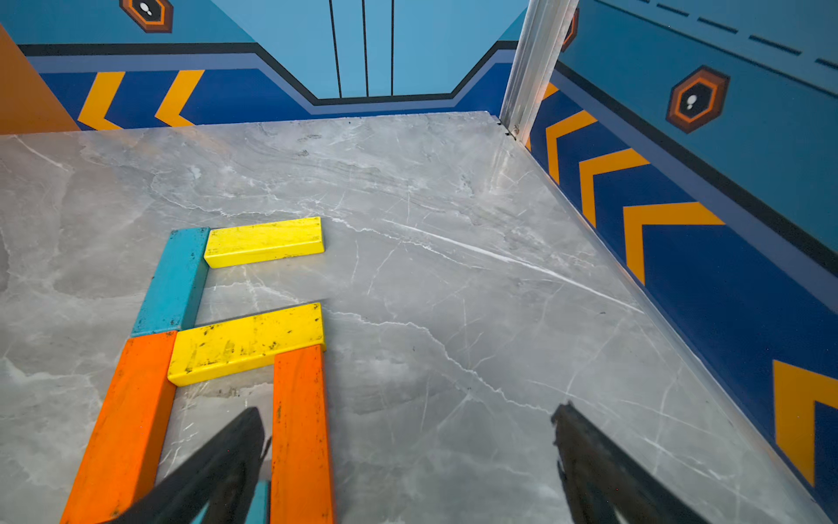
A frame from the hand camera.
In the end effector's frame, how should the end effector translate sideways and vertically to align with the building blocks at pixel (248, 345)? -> In the gripper frame, pointing the fingers straight at the building blocks at pixel (248, 345) calls for a shift of 0.10 meters to the left and 0.04 meters down.
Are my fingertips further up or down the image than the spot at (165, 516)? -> The fingertips are further up in the image.
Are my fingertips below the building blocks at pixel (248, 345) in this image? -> Yes.
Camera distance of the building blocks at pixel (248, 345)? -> The camera is 0.19 meters from the building blocks at pixel (248, 345).
